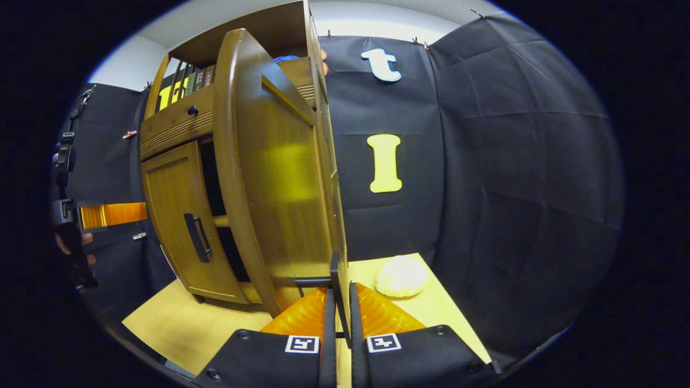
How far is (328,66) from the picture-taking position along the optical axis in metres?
0.77

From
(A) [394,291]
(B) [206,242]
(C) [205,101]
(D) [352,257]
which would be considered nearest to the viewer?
(C) [205,101]

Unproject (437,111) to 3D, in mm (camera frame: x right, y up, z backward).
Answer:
(511, 514, -885)

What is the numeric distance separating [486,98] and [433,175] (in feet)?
1.75

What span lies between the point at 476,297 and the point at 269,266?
106.1 cm

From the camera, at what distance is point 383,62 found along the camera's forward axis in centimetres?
79.8

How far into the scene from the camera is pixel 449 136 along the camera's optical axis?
87.1 cm

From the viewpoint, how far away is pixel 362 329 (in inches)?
2.82

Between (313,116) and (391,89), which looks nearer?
(313,116)

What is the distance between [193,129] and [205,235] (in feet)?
0.90

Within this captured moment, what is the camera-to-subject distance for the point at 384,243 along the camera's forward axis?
97.4 cm

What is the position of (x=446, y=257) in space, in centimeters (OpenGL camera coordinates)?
(58.3, -40.7, -94.5)

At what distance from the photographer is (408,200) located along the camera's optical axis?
94.3 centimetres

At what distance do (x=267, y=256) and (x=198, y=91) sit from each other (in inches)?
18.01

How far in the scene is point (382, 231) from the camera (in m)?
0.96

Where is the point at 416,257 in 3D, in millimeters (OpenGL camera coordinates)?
(320, -317, -775)

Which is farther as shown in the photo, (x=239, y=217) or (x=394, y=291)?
(x=394, y=291)

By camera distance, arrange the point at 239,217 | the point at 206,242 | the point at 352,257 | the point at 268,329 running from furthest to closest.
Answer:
the point at 352,257, the point at 206,242, the point at 239,217, the point at 268,329

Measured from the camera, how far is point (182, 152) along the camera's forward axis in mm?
308

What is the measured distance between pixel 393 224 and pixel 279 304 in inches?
35.45

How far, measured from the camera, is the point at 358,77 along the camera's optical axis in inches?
31.55

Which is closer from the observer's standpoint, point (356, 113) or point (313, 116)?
point (313, 116)

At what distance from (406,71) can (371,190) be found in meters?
0.79
